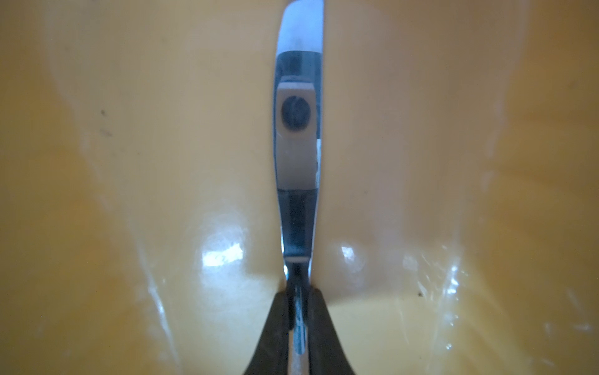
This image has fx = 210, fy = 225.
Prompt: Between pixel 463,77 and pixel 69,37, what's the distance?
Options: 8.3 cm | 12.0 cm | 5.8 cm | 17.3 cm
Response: 12.0 cm

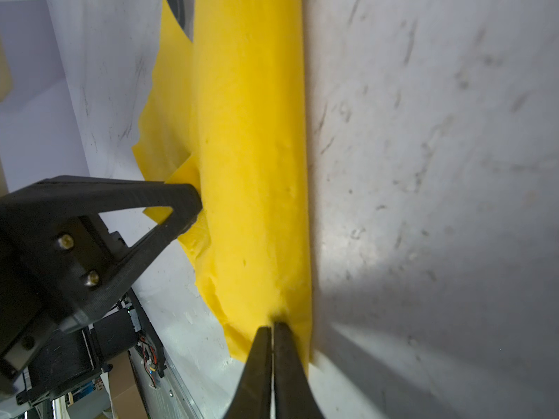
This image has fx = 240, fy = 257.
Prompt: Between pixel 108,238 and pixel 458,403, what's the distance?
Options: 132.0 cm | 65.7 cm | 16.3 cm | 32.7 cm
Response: 16.3 cm

